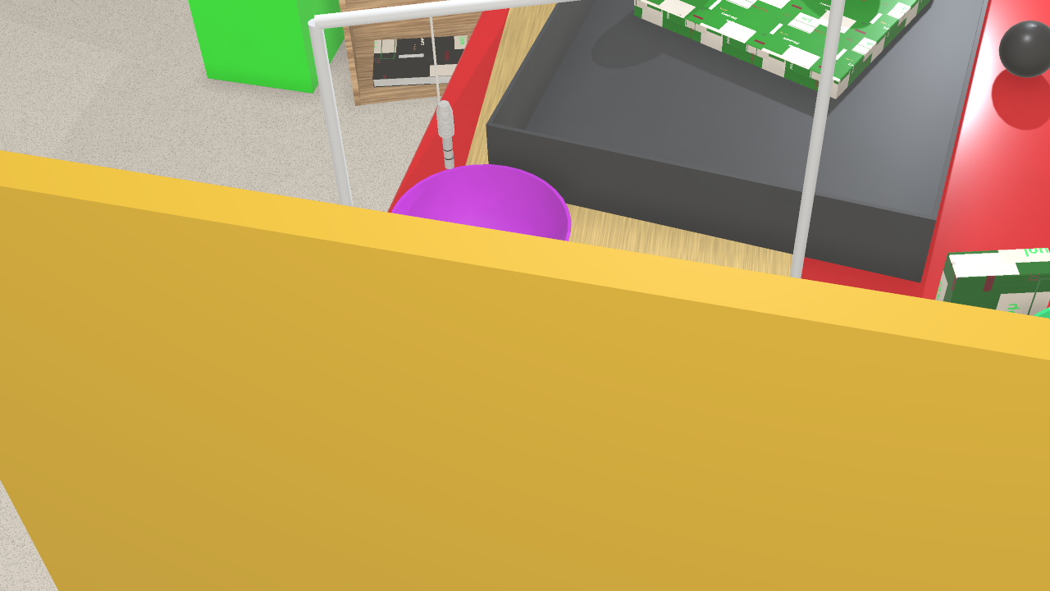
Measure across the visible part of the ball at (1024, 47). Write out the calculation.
Real size ≈ 5.3 cm
Edges: (1024, 21), (1024, 76)
Apparent size = 76 - 21 = 55 px
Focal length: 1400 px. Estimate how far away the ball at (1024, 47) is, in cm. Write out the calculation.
Depth = focal length × real size / apparent size = 1400 × 5.3 / 55 = 134.9 cm
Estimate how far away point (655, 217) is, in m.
1.266
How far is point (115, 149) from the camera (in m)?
2.768
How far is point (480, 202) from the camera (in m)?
1.275
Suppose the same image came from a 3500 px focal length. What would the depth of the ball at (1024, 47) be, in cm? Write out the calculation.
Depth = focal length × real size / apparent size = 3500 × 5.3 / 55 = 337.3 cm
